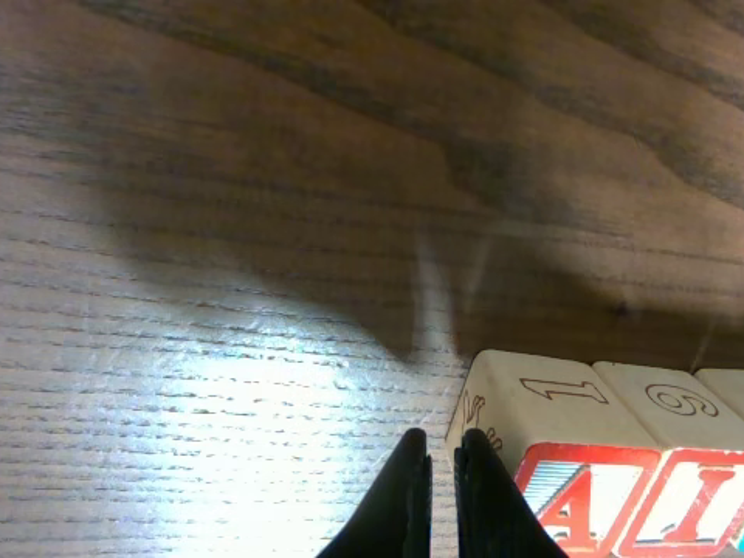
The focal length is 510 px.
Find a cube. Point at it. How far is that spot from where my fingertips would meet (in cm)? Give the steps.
Where the fingertips would meet: at (433, 458), depth ~ 9.5 cm
Cube: at (571, 442), depth ~ 8.8 cm
Ahead = object depth - fingertip depth = 8.8 - 9.5 = -0.7 cm
Right of the fingertips ~ 2.4 cm
Down from the fingertips ~ -0.5 cm
Straight-line distance = sqrt(ahead**2 + right**2 + down**2) = sqrt((-0.7)**2 + 2.4**2 + (-0.5)**2) = 2.5 cm
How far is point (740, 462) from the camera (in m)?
0.10
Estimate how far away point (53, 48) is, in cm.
7.2
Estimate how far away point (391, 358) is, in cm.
10.7
